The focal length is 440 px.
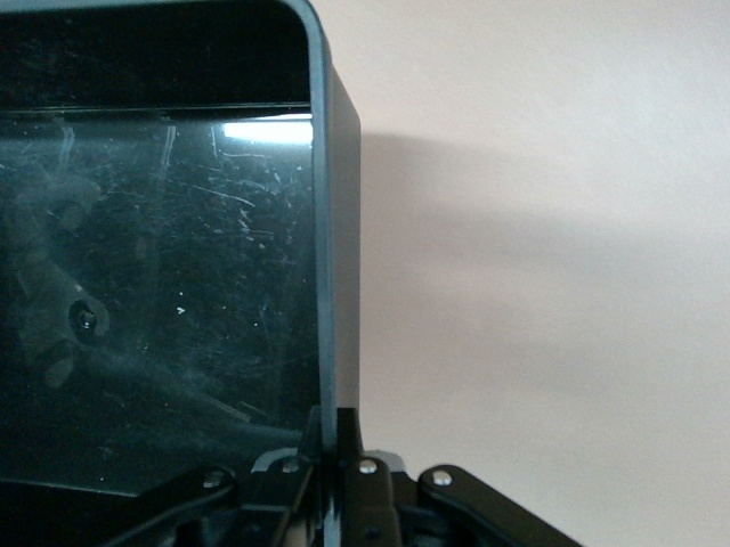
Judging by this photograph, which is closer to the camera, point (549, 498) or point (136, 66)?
point (136, 66)

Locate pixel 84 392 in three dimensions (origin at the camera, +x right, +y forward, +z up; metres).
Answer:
(-0.171, 0.265, -0.071)

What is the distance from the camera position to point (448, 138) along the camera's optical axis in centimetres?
27.4

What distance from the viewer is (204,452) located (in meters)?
0.26

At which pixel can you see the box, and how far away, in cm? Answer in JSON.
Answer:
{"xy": [159, 295], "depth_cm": 24.7}

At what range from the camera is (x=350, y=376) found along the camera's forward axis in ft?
0.56

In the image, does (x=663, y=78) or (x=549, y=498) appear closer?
(x=663, y=78)

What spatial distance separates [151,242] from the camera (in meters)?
0.24

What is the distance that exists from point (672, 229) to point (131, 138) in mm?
335

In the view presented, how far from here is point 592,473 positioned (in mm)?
345

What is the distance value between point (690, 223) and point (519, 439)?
0.633 feet

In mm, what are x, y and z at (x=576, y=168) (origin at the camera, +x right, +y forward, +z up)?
(133, 280, 68)

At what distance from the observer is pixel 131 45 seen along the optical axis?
14.6cm

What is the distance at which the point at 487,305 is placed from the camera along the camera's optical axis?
0.30m

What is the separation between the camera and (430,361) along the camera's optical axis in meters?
0.32

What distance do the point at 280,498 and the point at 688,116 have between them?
315mm

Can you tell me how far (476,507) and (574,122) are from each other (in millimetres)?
249
